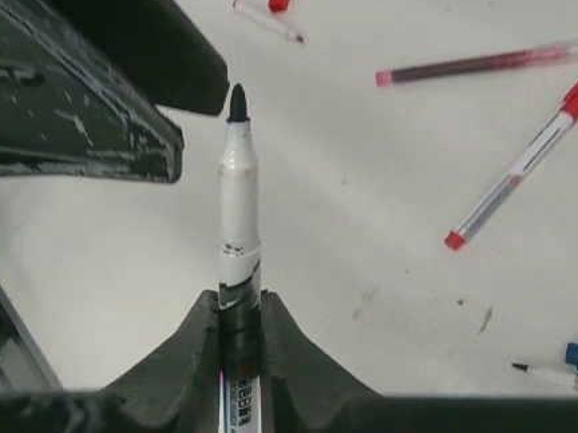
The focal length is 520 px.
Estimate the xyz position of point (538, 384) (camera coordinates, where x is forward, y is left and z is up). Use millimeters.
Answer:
(272, -127, -86)

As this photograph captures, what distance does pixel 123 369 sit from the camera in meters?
0.37

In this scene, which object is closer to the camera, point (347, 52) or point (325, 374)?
point (325, 374)

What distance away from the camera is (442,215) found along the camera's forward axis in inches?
12.81

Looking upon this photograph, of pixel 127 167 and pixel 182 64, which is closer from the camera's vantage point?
pixel 127 167

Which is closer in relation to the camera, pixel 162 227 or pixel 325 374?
pixel 325 374

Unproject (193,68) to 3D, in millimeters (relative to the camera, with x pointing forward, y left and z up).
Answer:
(149, 27, 42)

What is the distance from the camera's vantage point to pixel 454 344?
0.29 m

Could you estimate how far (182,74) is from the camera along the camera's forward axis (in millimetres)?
150

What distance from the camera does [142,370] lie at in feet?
0.28

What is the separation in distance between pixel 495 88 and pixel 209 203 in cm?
21.2

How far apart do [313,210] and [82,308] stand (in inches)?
8.11

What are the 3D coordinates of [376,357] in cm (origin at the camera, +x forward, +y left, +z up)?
(30.7, -5.1, -8.3)

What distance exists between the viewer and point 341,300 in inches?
12.94

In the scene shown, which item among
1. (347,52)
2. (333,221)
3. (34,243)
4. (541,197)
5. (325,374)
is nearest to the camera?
(325,374)

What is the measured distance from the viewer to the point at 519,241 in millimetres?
303

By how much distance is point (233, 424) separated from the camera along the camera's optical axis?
13.3 cm

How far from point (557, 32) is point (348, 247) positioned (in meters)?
0.19

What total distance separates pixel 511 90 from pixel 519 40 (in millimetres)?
37

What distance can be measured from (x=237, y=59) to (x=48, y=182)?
0.21 m

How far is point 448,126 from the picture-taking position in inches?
13.65

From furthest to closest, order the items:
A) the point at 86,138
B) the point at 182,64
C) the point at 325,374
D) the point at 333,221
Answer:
the point at 333,221 > the point at 182,64 > the point at 86,138 > the point at 325,374

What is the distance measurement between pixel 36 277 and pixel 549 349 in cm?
39.3
